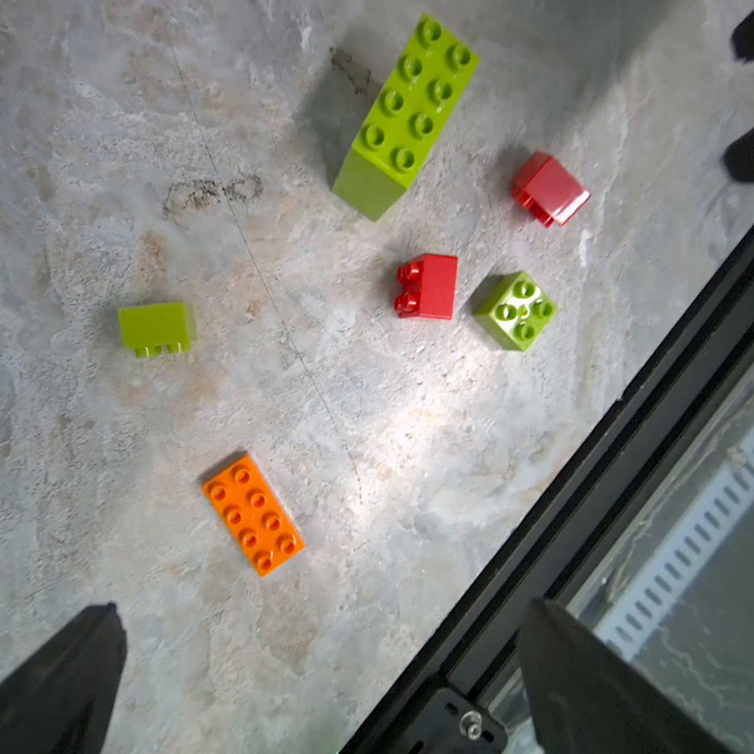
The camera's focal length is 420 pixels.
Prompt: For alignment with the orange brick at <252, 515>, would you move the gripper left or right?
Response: Left.

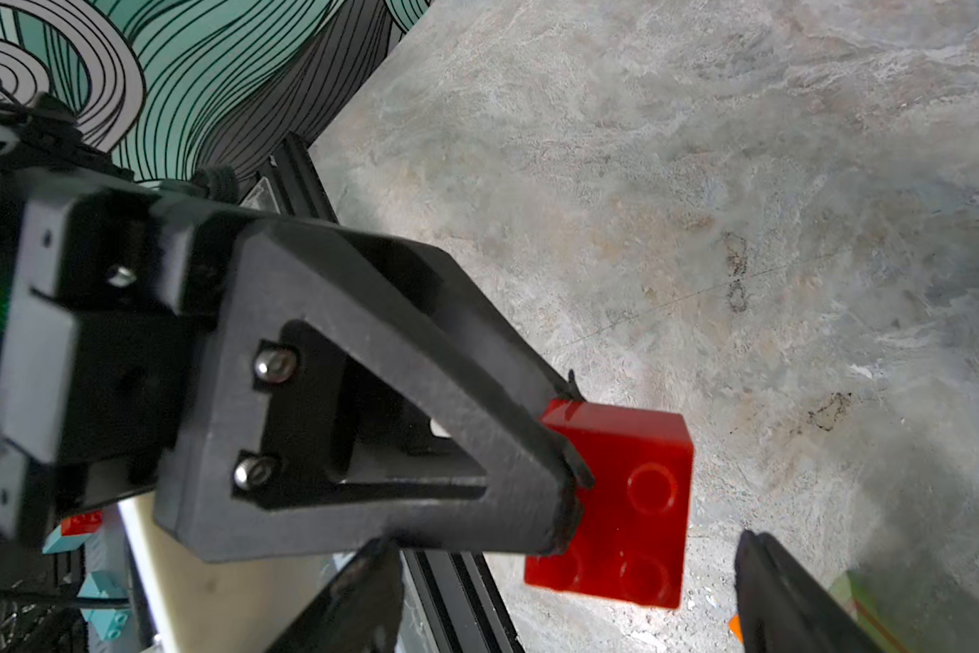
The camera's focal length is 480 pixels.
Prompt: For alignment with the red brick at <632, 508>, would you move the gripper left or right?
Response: Right.

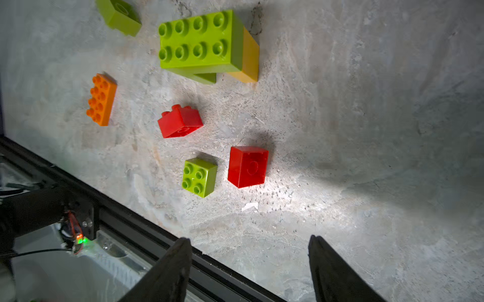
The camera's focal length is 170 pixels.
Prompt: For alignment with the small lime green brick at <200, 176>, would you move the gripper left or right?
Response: Left.

